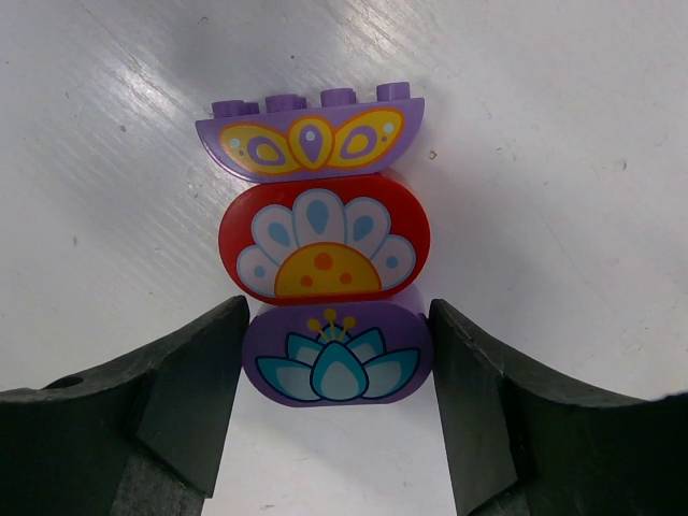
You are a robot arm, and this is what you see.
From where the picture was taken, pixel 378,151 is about 11.6 cm away.
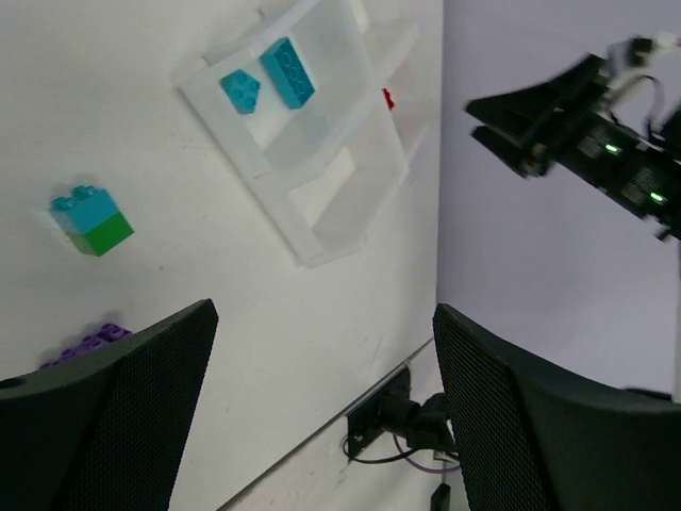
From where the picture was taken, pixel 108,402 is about 8.2 cm away.
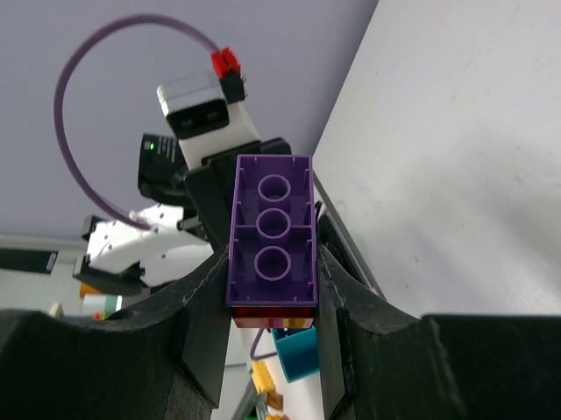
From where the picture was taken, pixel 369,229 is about 55.9 cm away.
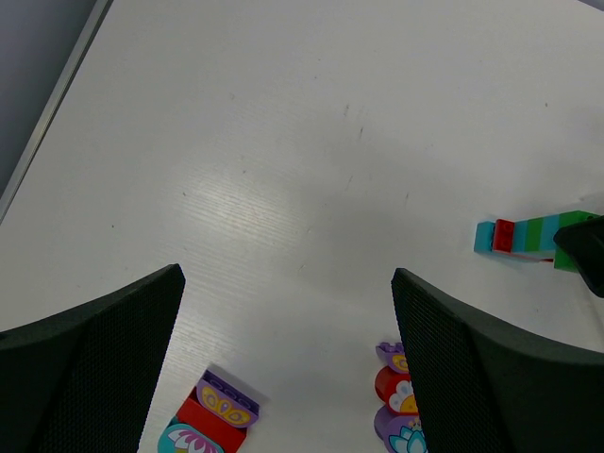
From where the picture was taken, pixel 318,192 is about 39.0 cm away.
